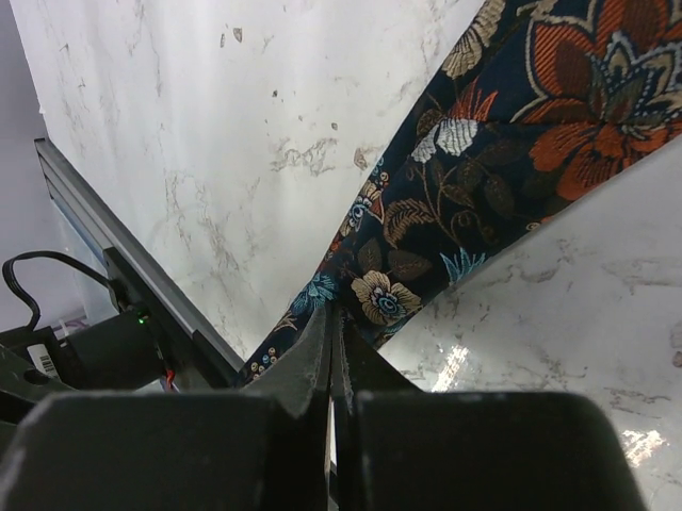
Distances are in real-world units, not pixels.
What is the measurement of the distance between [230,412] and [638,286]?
89mm

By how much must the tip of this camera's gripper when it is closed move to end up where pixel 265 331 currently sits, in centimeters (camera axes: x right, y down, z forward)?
(-3.7, 1.9, 7.3)

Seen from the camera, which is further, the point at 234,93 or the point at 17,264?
the point at 17,264

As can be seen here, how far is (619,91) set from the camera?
72mm

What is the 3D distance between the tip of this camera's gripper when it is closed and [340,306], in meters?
0.01

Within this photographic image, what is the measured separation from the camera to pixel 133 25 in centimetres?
20.8

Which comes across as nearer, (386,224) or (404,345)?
(386,224)

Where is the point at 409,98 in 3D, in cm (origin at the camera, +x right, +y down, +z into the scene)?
(1.9, -4.2, 11.0)

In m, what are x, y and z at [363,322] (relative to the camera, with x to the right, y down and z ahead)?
(0.008, 0.021, 0.135)

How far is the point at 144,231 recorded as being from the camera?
0.31 meters

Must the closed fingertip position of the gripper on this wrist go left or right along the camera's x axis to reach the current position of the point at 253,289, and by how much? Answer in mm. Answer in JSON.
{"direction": "left", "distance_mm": 42}

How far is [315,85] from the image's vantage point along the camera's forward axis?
0.13 metres

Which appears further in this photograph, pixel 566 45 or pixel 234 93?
pixel 234 93

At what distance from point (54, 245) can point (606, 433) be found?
2.251 feet

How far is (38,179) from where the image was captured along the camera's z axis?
51.5 cm

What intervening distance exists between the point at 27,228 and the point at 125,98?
0.41 metres

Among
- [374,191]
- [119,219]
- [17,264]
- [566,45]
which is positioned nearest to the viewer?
[566,45]

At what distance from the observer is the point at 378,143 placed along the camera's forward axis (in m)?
0.12

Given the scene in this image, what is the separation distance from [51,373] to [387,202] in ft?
0.93

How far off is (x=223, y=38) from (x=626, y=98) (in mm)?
140

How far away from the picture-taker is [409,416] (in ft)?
0.11

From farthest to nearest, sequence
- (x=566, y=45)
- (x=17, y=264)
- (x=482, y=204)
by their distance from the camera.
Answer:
(x=17, y=264) → (x=482, y=204) → (x=566, y=45)

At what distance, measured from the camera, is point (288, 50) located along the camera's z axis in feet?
0.45

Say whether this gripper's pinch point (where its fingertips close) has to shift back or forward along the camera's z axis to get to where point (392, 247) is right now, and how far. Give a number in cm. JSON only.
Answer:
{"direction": "back", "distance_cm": 3.4}

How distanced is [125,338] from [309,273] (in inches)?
8.46

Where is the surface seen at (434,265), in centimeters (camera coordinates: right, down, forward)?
(2.5, 0.2, 11.0)

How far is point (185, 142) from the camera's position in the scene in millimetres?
211
